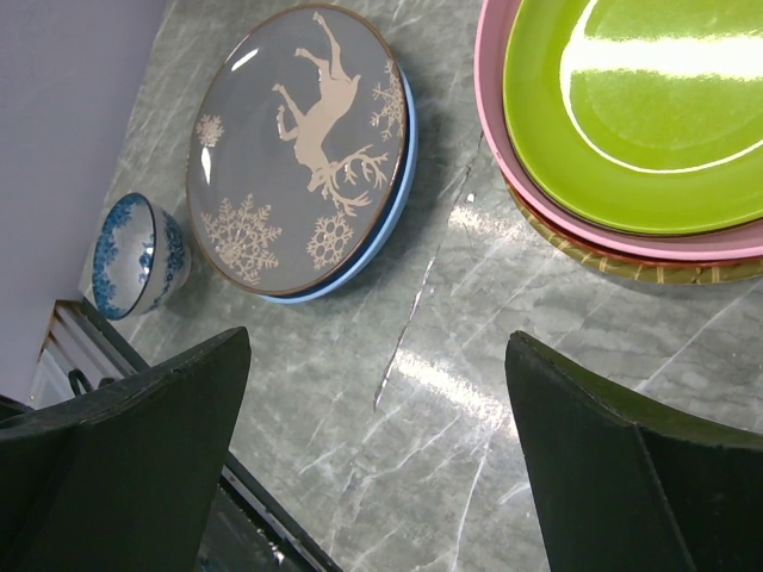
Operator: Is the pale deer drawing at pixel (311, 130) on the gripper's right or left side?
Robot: Confirmed: left.
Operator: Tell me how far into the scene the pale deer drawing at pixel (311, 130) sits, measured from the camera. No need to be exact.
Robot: The camera is 35 centimetres from the pale deer drawing at pixel (311, 130).
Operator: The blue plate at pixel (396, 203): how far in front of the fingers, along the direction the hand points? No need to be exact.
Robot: 14 centimetres.
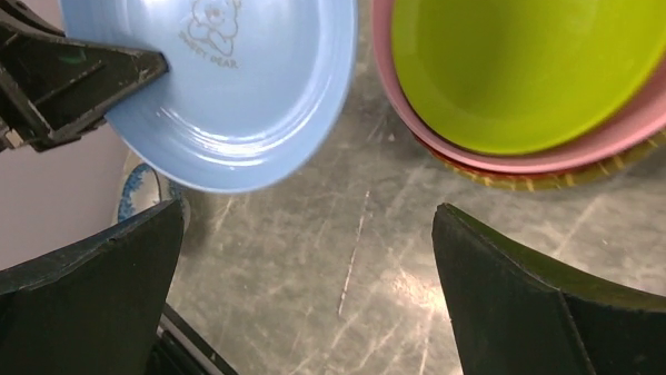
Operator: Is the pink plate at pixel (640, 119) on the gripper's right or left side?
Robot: Confirmed: right.
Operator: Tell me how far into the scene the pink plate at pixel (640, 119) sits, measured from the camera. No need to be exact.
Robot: The camera is 19 centimetres from the pink plate at pixel (640, 119).
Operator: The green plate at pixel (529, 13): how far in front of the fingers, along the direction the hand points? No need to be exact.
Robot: 12 centimetres.
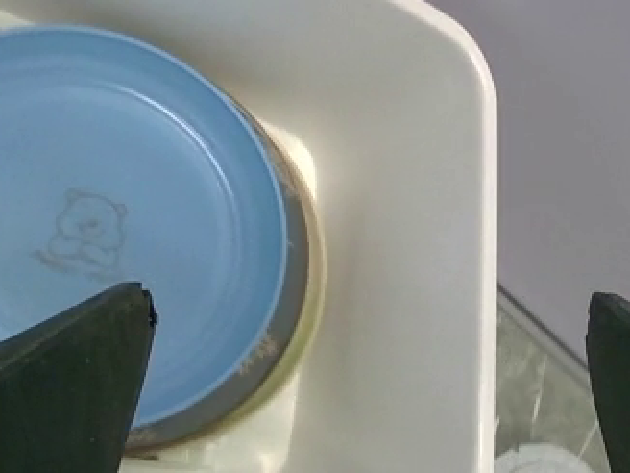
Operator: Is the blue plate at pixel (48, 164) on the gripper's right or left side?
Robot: Confirmed: left.
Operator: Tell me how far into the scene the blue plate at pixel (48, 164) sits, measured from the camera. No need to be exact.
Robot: The camera is 37 centimetres from the blue plate at pixel (48, 164).
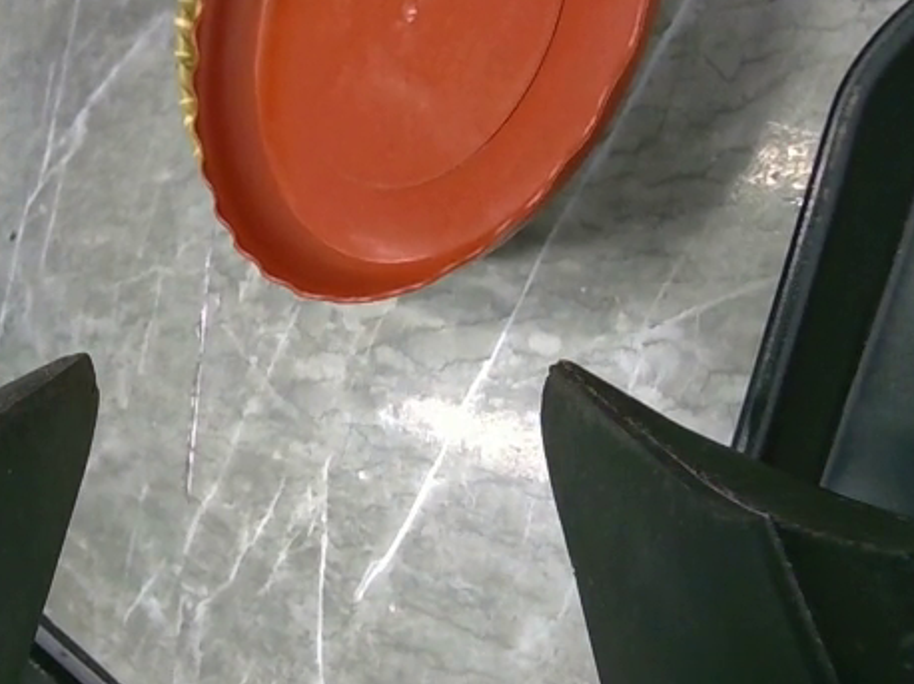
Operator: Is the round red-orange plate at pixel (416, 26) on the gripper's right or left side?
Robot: Confirmed: right.
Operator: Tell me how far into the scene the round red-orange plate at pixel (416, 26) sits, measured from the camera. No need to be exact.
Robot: The camera is 23 centimetres from the round red-orange plate at pixel (416, 26).
